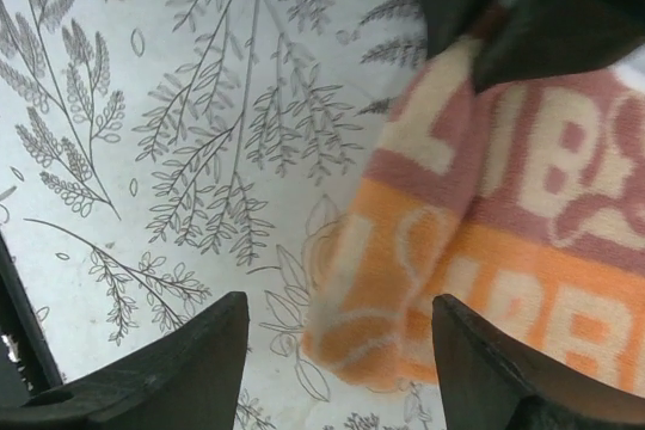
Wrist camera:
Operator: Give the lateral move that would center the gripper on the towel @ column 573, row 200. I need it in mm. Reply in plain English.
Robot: The lateral offset of the towel @ column 573, row 200 from the gripper fingertips is 85 mm to the right.
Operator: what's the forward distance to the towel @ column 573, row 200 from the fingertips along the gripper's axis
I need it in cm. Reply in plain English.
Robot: The approach depth from the fingertips to the towel @ column 573, row 200 is about 5.0 cm.
